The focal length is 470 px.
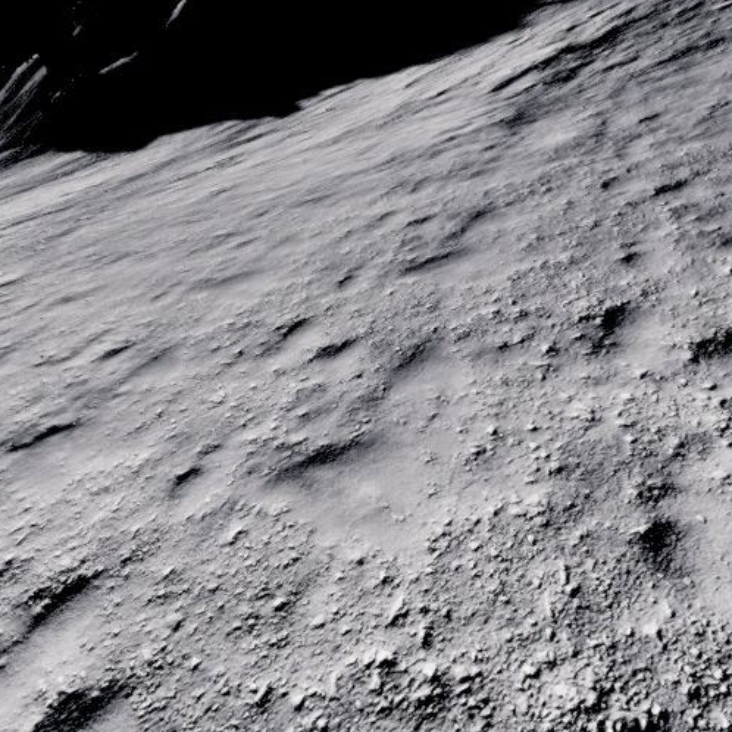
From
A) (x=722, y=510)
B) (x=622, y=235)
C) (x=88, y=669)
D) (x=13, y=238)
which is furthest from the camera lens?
(x=13, y=238)

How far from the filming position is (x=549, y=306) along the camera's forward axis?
5.61 m

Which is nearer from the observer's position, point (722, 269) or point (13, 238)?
point (722, 269)

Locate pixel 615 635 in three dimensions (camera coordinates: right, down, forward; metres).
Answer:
(1.43, 1.55, 2.60)

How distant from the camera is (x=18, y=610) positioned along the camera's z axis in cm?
389

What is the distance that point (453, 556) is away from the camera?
328cm

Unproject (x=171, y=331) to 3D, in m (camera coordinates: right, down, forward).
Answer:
(-3.22, -0.56, 7.94)

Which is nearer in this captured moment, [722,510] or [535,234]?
[722,510]

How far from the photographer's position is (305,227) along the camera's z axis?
10.6 m

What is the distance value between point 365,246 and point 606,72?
11.2 meters

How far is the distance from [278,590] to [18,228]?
79.4 ft

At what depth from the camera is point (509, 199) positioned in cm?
870

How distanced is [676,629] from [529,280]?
4.53 metres

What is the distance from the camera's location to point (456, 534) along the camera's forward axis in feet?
11.2

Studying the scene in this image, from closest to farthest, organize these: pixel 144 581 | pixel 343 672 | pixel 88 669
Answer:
1. pixel 343 672
2. pixel 88 669
3. pixel 144 581

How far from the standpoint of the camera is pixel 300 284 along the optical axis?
8110mm

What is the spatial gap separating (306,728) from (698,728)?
80.1 inches

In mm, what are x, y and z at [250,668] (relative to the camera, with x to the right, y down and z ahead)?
(-745, 1961, 3006)

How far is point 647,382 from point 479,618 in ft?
8.86

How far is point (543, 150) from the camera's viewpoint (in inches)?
411

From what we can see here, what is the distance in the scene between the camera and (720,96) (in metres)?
9.99

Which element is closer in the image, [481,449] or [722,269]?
[481,449]

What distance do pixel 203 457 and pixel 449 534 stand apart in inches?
109
